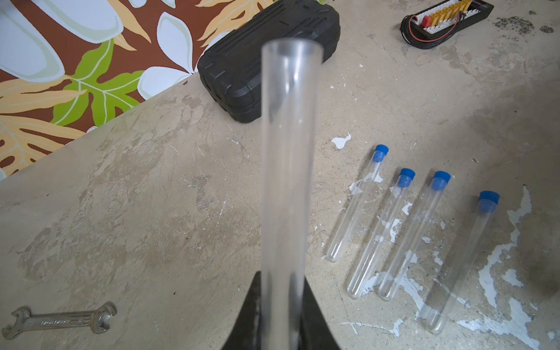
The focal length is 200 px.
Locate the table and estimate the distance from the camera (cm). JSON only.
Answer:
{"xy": [151, 212], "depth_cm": 29.4}

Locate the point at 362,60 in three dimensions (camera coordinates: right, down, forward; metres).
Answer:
(0.157, -0.197, 0.368)

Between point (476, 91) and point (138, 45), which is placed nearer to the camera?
point (476, 91)

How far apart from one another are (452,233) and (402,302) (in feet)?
0.314

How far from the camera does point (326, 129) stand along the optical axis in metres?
0.312

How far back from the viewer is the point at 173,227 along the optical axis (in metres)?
0.278

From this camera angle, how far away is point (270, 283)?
0.072 meters

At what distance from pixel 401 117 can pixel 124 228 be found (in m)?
0.444

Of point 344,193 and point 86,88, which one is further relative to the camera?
point 86,88

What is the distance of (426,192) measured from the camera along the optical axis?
0.247 m

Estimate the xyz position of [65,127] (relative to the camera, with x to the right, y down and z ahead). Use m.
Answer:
(-0.421, -0.083, 0.385)

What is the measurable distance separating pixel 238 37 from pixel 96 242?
375mm

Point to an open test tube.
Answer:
(291,151)

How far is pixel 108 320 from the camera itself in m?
0.237

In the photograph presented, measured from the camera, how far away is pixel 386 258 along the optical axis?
0.223 m

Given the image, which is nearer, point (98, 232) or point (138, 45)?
point (98, 232)

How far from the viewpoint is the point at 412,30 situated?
36.3 cm

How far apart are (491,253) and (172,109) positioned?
0.513 m

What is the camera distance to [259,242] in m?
0.252
